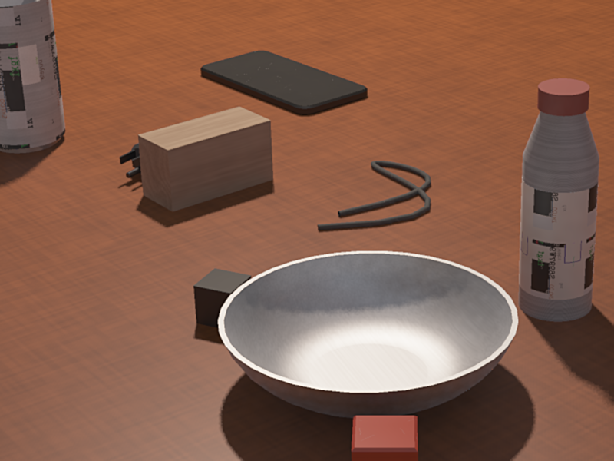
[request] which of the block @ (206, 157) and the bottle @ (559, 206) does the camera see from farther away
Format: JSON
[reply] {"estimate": "block"}
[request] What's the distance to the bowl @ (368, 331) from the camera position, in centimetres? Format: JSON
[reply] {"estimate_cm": 88.1}
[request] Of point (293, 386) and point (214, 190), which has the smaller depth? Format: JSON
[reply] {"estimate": "point (293, 386)"}
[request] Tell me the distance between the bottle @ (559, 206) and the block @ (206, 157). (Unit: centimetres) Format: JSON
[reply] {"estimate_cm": 30.9}
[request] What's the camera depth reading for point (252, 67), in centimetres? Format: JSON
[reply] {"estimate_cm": 134.5}
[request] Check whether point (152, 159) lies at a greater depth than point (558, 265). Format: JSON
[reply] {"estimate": true}
